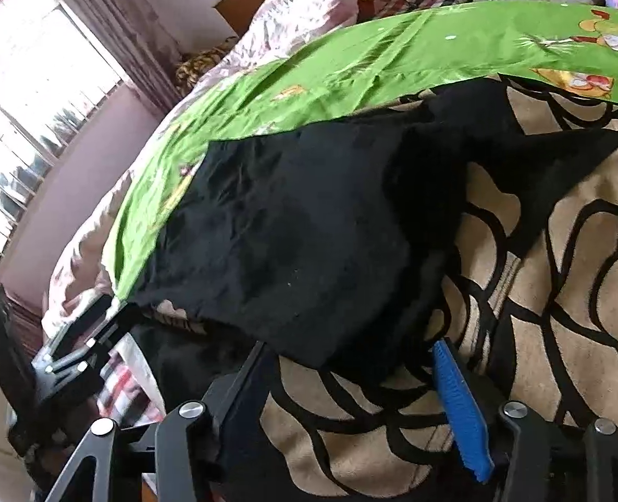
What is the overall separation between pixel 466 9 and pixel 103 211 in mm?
960

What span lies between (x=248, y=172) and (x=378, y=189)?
12.4cm

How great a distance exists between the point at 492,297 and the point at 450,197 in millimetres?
56

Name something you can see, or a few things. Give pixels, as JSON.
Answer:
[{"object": "window", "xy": [12, 133]}]

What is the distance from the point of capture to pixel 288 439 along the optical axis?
0.117 m

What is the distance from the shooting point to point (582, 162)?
0.341 feet

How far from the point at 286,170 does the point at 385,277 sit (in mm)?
115

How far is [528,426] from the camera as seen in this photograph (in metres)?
0.055

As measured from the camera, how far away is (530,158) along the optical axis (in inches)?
4.84

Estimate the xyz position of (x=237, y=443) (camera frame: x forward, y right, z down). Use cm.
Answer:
(7.4, -2.1, 5.1)

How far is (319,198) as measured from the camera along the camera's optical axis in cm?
18.0

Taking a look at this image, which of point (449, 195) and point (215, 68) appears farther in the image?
point (215, 68)

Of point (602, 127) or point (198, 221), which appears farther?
point (198, 221)

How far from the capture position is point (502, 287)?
0.348 feet

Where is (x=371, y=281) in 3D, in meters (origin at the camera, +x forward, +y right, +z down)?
(0.134, 0.026, 0.013)

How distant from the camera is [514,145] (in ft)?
0.429

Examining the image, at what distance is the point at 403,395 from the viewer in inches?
4.38

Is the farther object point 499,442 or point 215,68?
point 215,68
